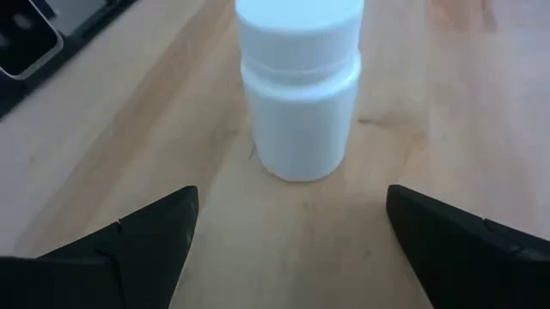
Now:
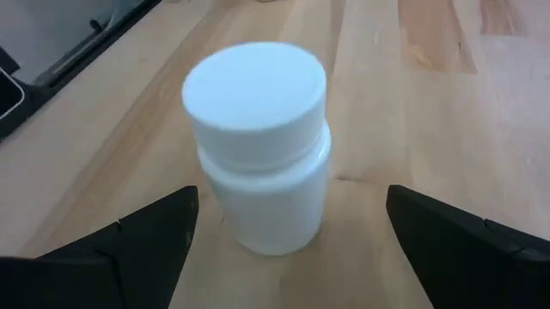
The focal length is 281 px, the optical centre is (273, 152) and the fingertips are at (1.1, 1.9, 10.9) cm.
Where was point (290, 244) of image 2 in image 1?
[313, 170]
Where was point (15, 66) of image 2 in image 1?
[51, 13]
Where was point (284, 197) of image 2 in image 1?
[313, 109]
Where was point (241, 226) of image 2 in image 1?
[270, 146]
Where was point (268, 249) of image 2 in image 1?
[292, 174]
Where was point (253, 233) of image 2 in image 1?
[280, 153]
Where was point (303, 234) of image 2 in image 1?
[327, 162]
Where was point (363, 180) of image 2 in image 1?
[383, 124]
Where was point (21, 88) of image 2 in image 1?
[57, 33]
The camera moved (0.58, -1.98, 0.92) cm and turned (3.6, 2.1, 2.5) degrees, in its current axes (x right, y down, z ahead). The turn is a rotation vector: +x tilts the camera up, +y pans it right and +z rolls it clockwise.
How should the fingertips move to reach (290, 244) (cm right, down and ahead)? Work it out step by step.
In image 1: (313, 170)
Lens distortion: small
Without the rotation = (313, 170) rotated by (-3.6, -2.1, -2.5) degrees = (304, 186)
Parallax in y = 186 − 244 = -58 px
Pixels from centre = 186 − 152 = 34 px
Depth = (focal length × move down − pixels from centre × move ahead) ÷ parallax = (281 × (-1.98) − 34 × 0.92) ÷ (-58) = (-556.38 − 31.28) ÷ (-58) = -587.66 ÷ (-58) = 10.1 cm
Right of the camera = (x − centre x) × depth ÷ focal length = (290 − 273) × 10.1 ÷ 281 = 0.6 cm
Down from the camera = (y − centre y) × depth ÷ focal length = (244 − 152) × 10.1 ÷ 281 = 3.3 cm
From the fingertips = (right, down, depth) − fingertips = (0.6, 3.3, 10.1) − (1.1, 1.9, 10.9) = (-0.5, 1.4, -0.8) cm
Would the fingertips close on that exact spot? maybe
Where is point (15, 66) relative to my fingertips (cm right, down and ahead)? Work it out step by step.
In image 1: (51, 13)
Lens distortion: small
Without the rotation = (51, 13) rotated by (-3.6, -2.1, -2.5) degrees = (35, 40)
Parallax in y = 40 − 66 = -26 px
Pixels from centre = 40 − 152 = -112 px
Depth = (focal length × move down − pixels from centre × move ahead) ÷ parallax = (281 × (-1.98) − (-112) × 0.92) ÷ (-26) = (-556.38 − (-103.04)) ÷ (-26) = -453.34 ÷ (-26) = 17.4 cm
Right of the camera ≈ -16.2 cm
Down from the camera ≈ -5.4 cm
From the fingertips = (right, down, depth) − fingertips = (-16.2, -5.4, 17.4) − (1.1, 1.9, 10.9) = (-17.3, -7.3, 6.5) cm
Would the fingertips close on that exact spot? no
